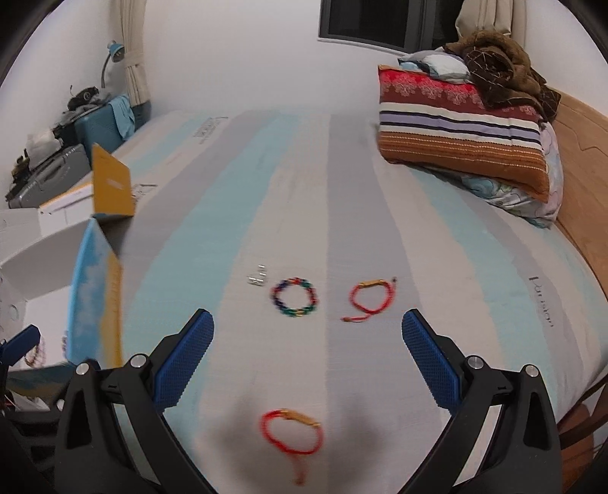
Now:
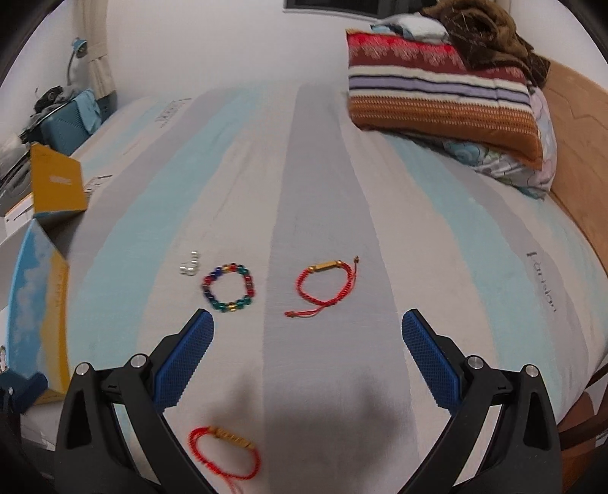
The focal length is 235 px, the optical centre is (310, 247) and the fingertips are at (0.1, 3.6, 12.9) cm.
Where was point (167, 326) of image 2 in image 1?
[242, 329]
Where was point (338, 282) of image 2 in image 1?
[381, 296]
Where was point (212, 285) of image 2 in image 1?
[280, 295]
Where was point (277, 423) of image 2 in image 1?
[337, 405]
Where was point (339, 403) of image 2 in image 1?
[387, 391]
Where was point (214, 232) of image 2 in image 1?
[276, 250]
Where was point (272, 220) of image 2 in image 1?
[325, 243]
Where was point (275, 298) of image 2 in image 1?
[334, 307]
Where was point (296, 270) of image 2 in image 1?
[349, 285]
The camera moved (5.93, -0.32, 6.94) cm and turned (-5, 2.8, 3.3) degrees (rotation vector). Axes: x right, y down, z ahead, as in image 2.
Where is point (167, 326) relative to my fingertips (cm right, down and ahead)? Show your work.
Match in image 1: (242, 329)
Lens distortion: too large to triangulate
Estimated depth ≈ 21.5 cm
Right of the camera ≈ -16.0 cm
Down from the camera ≈ 8.8 cm
Offset = (right, down, depth) - fingertips = (-16.0, 8.8, 21.5) - (0.1, 3.6, 12.9) = (-16.1, 5.2, 8.6) cm
If I closed now, would that point be between the fingertips? no
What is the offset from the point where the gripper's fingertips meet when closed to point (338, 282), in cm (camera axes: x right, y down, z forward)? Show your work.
Match in image 1: (381, 296)
Lens distortion: too large to triangulate
Estimated depth ≈ 27.2 cm
Right of the camera = (x - centre x) · depth / focal length = (338 - 310) · 27.2 / 235 = 3.2 cm
Down from the camera = (y - centre y) · depth / focal length = (282 - 247) · 27.2 / 235 = 4.1 cm
Offset = (right, down, depth) - fingertips = (3.2, 4.1, 27.2) - (0.1, 3.6, 12.9) = (3.1, 0.5, 14.3) cm
If I closed now, would that point be between the fingertips? no
